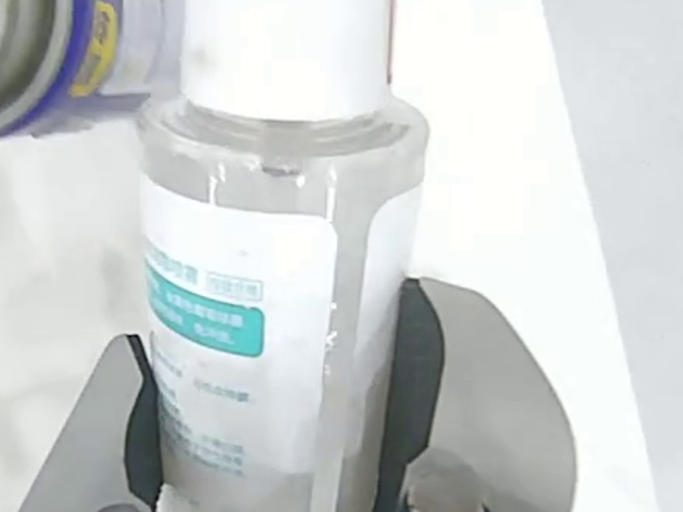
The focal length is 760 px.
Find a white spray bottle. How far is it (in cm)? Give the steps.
Position in the image: (286, 152)
Edge pixels: (144, 170), (422, 161)
Apparent size = √((422 - 144)² + (170 - 161)²) = 278 px
Physical size ≈ 3.4 cm
Distance = focal length · physical size / apparent size = 760 · 3.4 / 278 = 9.3 cm
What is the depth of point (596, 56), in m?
0.66
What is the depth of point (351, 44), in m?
0.09
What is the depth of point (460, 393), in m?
0.10
